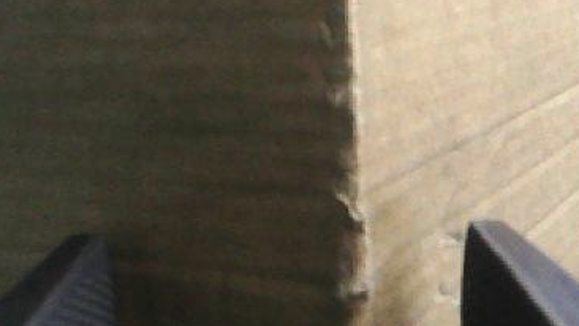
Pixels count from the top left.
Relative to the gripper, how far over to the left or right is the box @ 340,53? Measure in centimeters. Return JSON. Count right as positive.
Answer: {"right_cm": 0.6}
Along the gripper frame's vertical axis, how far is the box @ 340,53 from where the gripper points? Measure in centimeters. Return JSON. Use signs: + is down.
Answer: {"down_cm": -4.0}
